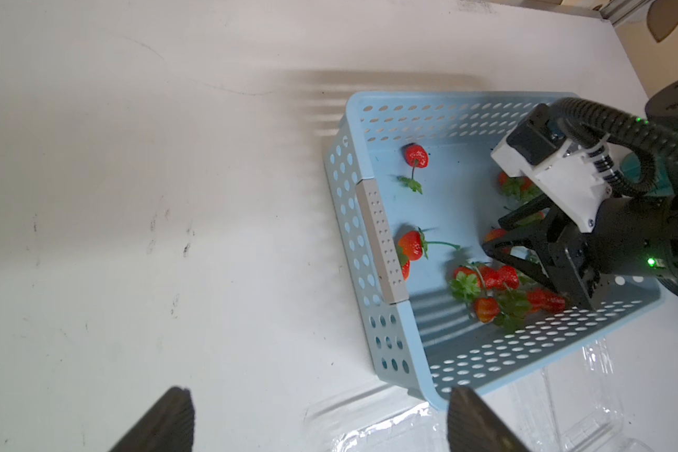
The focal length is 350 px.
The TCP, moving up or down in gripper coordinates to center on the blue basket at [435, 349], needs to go 6 in down.
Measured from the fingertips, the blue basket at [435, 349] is 10 in away.
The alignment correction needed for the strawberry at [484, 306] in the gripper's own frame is 6 in right and 6 in down.
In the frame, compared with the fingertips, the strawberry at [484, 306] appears higher.
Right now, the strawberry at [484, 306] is 11 in from the gripper tips.
